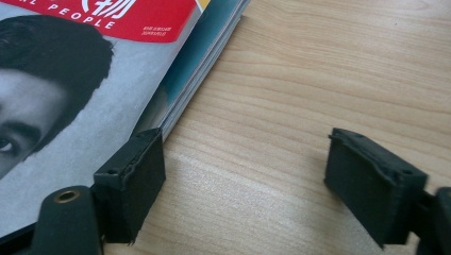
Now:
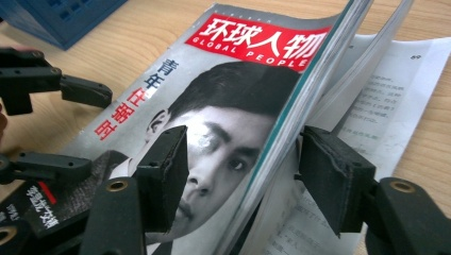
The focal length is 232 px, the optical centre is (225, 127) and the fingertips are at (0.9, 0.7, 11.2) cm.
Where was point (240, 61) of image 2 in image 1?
[38, 14]
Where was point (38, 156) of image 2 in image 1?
out of view
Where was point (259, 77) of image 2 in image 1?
[56, 34]
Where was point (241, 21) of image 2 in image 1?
out of view
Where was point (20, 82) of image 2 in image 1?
out of view
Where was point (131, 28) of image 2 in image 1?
out of view
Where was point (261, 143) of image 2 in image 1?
[45, 121]
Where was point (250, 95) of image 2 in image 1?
[40, 55]
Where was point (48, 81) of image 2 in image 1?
out of view
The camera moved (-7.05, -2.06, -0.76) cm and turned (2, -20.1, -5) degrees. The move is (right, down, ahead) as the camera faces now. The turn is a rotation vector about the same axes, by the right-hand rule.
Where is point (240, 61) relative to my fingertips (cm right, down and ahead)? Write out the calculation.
Same point in image 1: (38, 14)
Lens distortion: small
Corrected for the turn = (38, 14) rotated by (-2, 20.1, 5) degrees = (155, 32)
Parallax in x = 155 - 240 = -85 px
Pixels from centre = 155 - 225 = -70 px
Depth = (focal length * move right - pixels from centre * move ahead) / parallax = (232 * (-7.05) - (-70) * (-0.76)) / (-85) = (-1635.6 - 53.2) / (-85) = -1688.8 / (-85) = 19.9 cm
Right of the camera = (x - centre x) * depth / focal length = (240 - 225) * 19.9 / 232 = 1.3 cm
Down from the camera = (y - centre y) * depth / focal length = (61 - 127) * 19.9 / 232 = -5.7 cm
From the fingertips = (right, down, depth) - fingertips = (1.3, -5.7, 19.9) - (0.9, 0.7, 11.2) = (0.4, -6.4, 8.7) cm
Between the fingers? no
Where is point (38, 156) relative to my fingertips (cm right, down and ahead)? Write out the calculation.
Same point in image 1: out of view, so can't triangulate
Depth ≈ 15.4 cm
Right of the camera = (x - centre x) * depth / focal length = (38 - 225) * 15.4 / 232 = -12.4 cm
Down from the camera = (y - centre y) * depth / focal length = (156 - 127) * 15.4 / 232 = 1.9 cm
From the fingertips = (right, down, depth) - fingertips = (-12.4, 1.9, 15.4) - (0.9, 0.7, 11.2) = (-13.3, 1.2, 4.2) cm
Between the fingers? no
